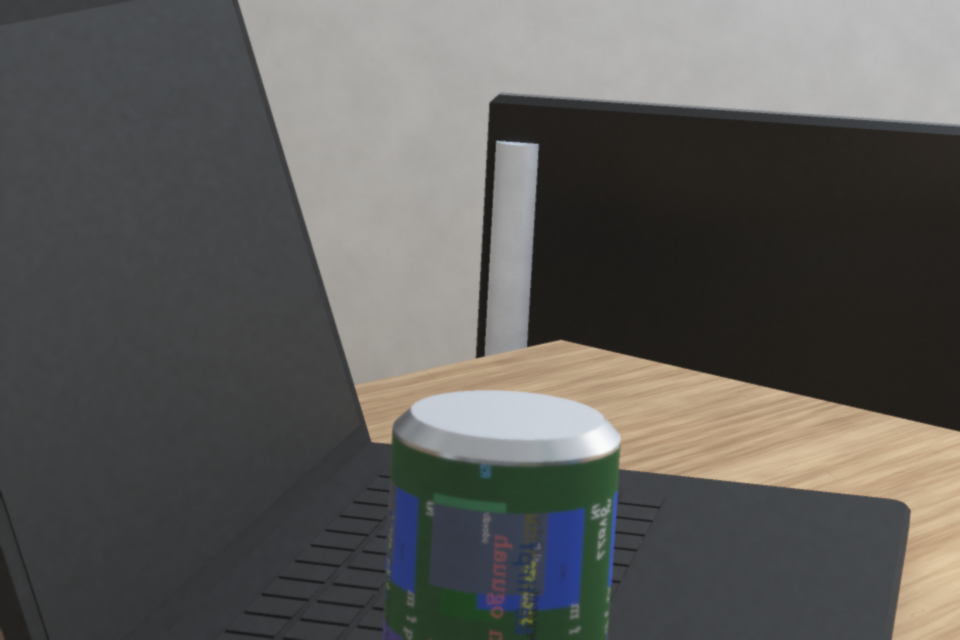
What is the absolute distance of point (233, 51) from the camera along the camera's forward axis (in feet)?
3.102

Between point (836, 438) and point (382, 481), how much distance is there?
0.825ft

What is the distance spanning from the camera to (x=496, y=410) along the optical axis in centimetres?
55.8

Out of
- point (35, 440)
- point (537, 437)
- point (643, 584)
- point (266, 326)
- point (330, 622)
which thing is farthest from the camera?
point (266, 326)

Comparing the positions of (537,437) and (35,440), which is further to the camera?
(35,440)

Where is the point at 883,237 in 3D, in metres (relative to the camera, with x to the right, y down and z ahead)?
(0.260, -0.053, 1.543)

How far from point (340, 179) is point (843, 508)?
1.780 metres

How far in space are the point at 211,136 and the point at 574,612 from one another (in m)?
0.398

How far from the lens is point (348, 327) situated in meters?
2.704

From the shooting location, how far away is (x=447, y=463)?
53.4 cm

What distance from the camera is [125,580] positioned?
73.3cm

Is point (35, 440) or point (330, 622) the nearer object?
point (35, 440)

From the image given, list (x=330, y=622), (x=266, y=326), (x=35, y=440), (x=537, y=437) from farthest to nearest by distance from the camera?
(x=266, y=326), (x=330, y=622), (x=35, y=440), (x=537, y=437)

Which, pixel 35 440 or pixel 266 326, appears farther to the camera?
pixel 266 326

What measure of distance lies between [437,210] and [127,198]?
73.13 inches

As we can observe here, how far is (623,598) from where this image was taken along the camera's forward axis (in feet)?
2.657

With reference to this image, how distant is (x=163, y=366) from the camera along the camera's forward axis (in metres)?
0.802

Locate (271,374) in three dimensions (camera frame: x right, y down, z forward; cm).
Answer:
(-7.8, 2.0, 89.8)

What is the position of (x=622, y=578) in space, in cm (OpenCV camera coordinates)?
(4.9, 9.0, 83.0)

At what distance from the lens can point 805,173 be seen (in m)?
1.542

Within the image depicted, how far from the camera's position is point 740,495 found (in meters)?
0.940

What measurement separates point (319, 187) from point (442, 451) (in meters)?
2.155

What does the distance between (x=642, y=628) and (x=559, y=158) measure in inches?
31.84
